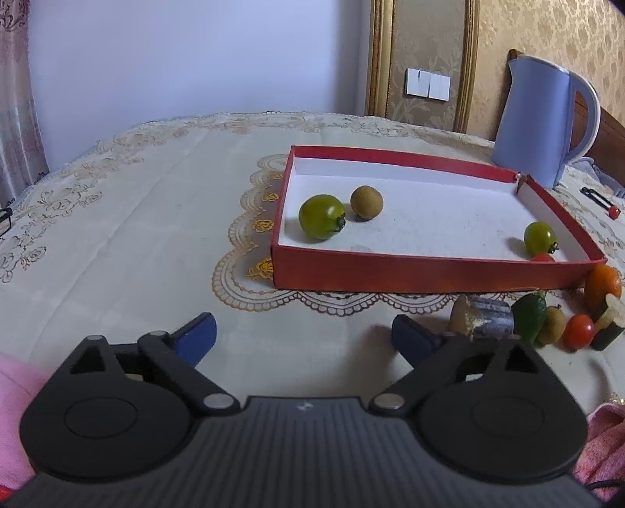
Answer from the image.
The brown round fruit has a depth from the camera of 231 mm.
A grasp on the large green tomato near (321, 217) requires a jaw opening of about 35 mm.
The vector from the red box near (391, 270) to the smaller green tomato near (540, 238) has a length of 170 mm.
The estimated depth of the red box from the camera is 163 mm.
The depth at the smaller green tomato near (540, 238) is 200 mm.
